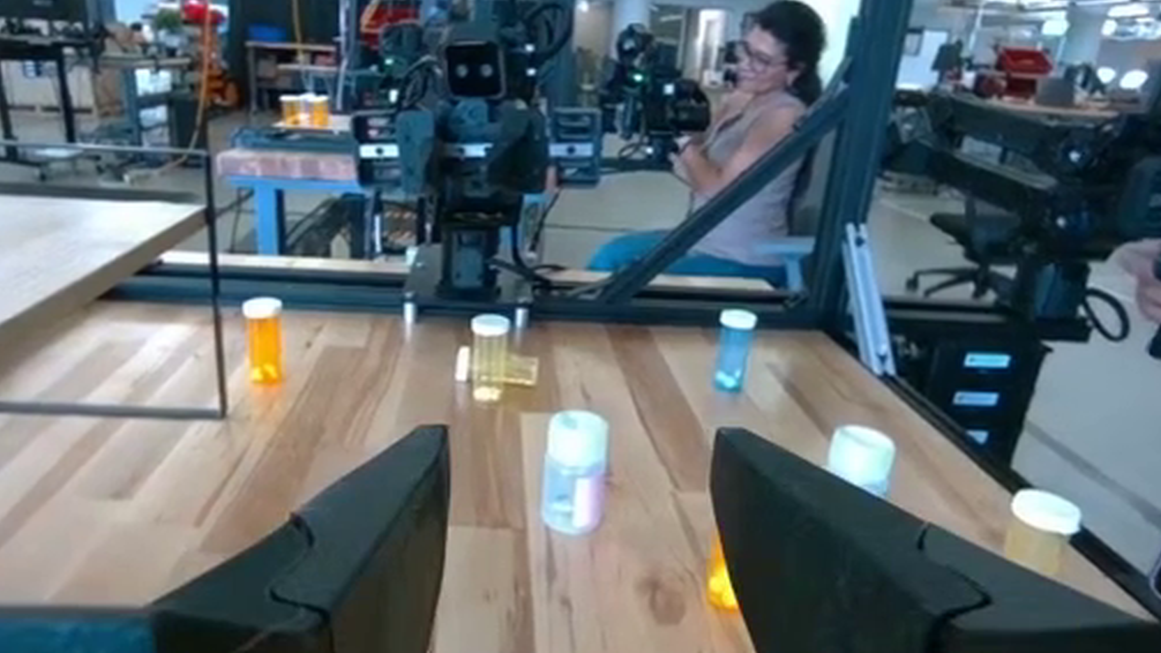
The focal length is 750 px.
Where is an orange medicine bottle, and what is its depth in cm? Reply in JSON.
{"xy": [261, 308], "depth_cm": 55.4}
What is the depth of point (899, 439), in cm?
54.3
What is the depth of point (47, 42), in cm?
384.1
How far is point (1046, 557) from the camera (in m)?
0.36
